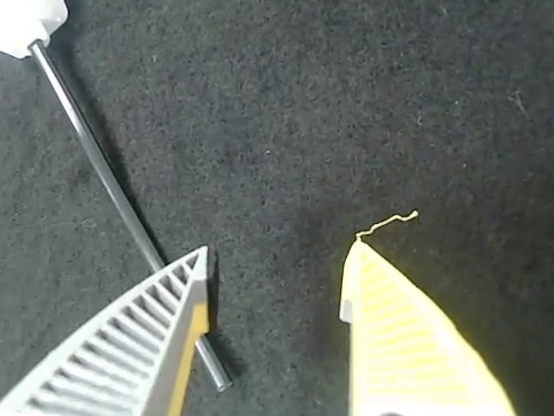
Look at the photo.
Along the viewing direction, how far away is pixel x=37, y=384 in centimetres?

The estimated depth of pixel x=37, y=384 from the camera is 8.5 centimeters.

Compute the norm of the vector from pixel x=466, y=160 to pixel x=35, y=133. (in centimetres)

In the real scene, pixel x=466, y=160 and pixel x=35, y=133 are separated by 14.4 centimeters, point to point.

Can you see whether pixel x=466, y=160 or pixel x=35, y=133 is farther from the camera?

Depth comparison of pixel x=466, y=160 and pixel x=35, y=133: the farther is pixel x=35, y=133.

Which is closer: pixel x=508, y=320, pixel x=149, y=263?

Between pixel x=508, y=320 and pixel x=149, y=263, the lens is nearest to pixel x=508, y=320.

